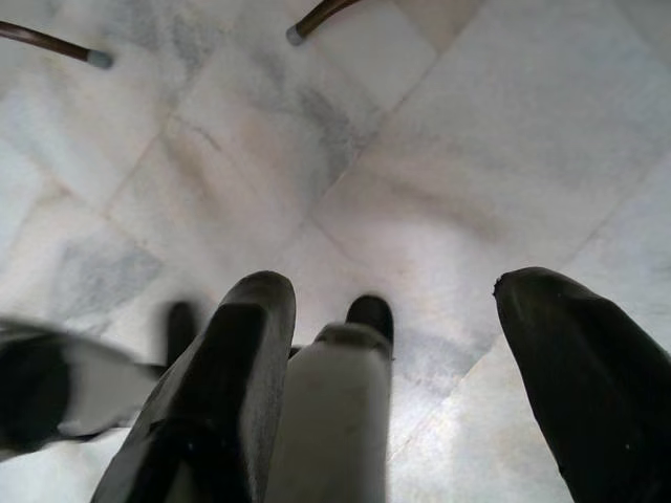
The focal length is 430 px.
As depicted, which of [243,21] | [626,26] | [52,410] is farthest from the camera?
[243,21]

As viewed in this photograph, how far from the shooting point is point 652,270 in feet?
1.90

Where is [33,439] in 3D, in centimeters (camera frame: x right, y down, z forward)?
(-22.7, 14.4, 31.5)

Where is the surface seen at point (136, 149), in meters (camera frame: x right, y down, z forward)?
(-0.331, -0.159, 0.696)

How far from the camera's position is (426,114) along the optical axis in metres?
0.62

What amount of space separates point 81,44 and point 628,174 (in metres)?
0.87

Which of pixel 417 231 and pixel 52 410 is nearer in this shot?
pixel 52 410

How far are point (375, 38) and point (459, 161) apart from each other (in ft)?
0.73

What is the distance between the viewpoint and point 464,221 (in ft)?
2.01

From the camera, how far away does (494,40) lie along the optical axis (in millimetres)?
600

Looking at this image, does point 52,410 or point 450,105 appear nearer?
point 52,410

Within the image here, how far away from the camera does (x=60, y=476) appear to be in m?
0.73

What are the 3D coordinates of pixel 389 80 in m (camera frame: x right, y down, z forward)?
(0.076, -0.245, 0.626)

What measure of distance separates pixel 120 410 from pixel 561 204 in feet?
1.96

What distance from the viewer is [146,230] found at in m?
0.69

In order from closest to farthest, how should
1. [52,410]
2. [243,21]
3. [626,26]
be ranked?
[52,410] → [626,26] → [243,21]

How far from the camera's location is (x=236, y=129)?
2.187 feet

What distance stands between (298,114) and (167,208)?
0.26 metres

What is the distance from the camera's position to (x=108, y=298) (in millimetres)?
709

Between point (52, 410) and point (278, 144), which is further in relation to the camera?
point (278, 144)

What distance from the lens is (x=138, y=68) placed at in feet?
2.27

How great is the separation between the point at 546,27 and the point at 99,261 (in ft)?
2.54

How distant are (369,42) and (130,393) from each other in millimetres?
555
